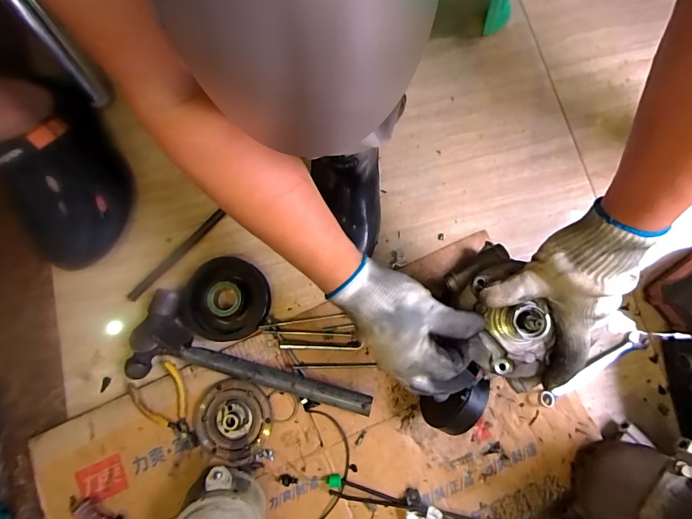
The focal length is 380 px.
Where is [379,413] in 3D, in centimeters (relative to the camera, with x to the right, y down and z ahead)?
(4.4, 20.3, 49.6)

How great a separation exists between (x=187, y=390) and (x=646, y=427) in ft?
1.98

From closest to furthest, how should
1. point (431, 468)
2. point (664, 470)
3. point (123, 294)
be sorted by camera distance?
point (664, 470), point (431, 468), point (123, 294)

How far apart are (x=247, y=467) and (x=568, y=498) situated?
1.323ft

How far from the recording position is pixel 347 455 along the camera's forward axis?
19.15 inches

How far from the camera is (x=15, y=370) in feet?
1.71

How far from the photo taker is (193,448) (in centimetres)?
49.2

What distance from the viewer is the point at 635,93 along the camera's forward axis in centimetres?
56.6

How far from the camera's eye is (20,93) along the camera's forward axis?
53.4 centimetres

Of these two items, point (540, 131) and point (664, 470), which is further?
point (540, 131)

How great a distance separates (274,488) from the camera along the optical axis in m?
0.48

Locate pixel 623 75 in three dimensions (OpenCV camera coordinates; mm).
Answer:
(420, -278, 571)

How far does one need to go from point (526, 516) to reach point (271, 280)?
447 millimetres

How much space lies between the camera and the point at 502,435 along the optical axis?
0.49 meters

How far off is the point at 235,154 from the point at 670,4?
73.1cm

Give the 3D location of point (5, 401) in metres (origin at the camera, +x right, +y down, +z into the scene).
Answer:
(-0.464, 0.194, 0.515)

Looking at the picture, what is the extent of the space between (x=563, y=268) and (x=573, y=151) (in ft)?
1.06

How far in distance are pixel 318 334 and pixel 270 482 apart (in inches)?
7.72

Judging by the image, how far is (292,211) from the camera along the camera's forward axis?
32.4cm

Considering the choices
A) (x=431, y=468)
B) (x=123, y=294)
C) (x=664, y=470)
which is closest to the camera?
(x=664, y=470)

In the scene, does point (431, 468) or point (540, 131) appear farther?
point (540, 131)

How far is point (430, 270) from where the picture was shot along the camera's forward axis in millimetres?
527
